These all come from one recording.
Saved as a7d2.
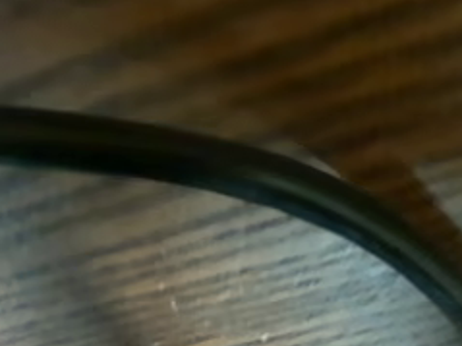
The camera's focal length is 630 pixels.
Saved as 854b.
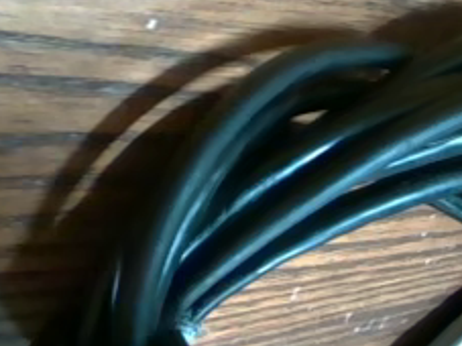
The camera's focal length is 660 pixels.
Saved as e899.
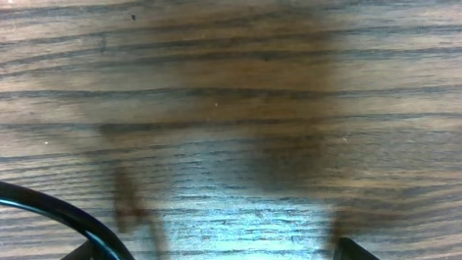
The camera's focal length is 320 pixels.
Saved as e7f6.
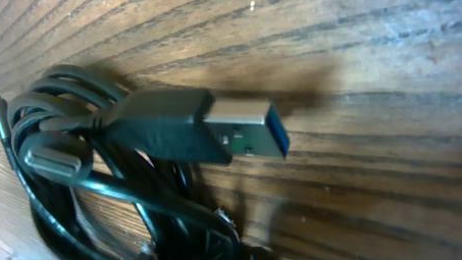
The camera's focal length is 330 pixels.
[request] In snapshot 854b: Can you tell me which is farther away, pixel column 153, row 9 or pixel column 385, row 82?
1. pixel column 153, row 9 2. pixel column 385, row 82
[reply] 2. pixel column 385, row 82
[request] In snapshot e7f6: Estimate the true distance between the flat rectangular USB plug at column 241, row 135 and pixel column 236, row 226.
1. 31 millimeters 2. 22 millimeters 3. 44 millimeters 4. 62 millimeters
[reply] 3. 44 millimeters
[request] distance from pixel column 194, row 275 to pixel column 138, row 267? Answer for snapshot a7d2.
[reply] 7 millimeters
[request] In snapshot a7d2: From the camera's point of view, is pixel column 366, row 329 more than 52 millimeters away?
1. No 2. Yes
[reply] 2. Yes
